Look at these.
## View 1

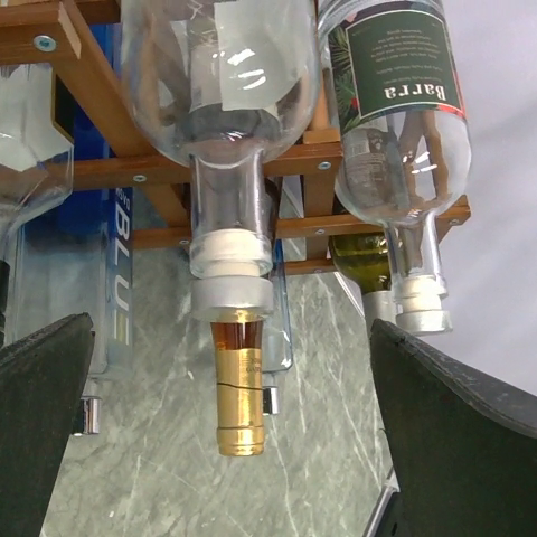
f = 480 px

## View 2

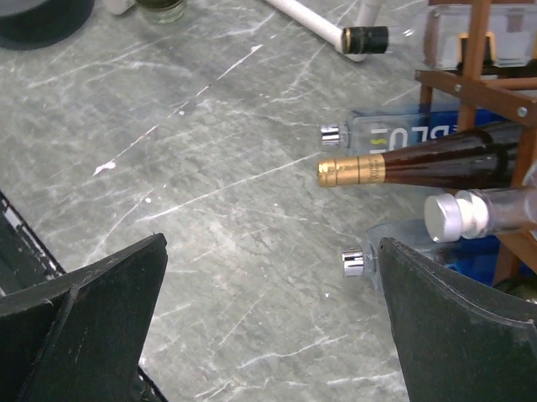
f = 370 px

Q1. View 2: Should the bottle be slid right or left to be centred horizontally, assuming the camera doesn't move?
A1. left

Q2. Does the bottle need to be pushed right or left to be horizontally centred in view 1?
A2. left

